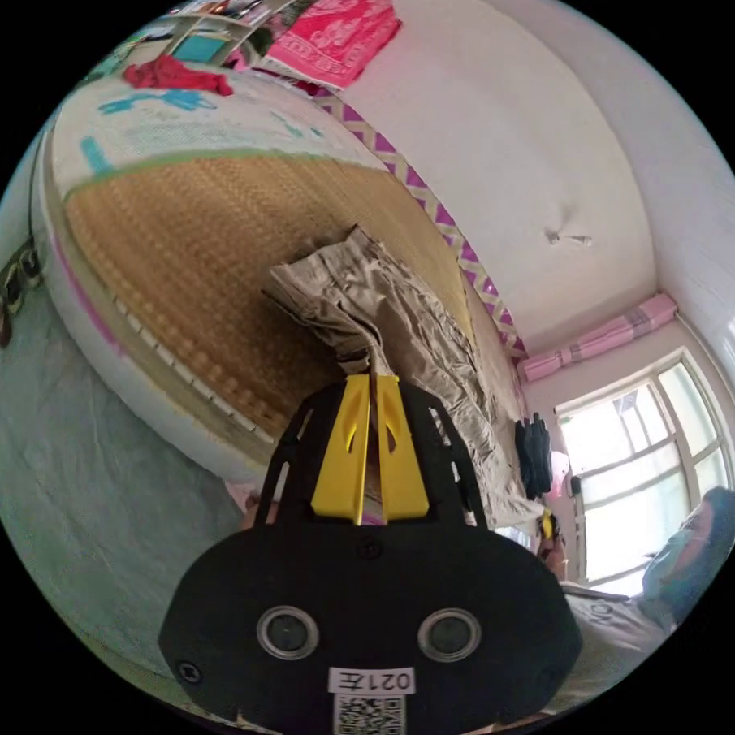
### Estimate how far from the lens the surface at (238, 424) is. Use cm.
26cm

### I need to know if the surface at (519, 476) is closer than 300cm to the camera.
yes

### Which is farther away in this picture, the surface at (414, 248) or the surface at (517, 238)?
the surface at (517, 238)

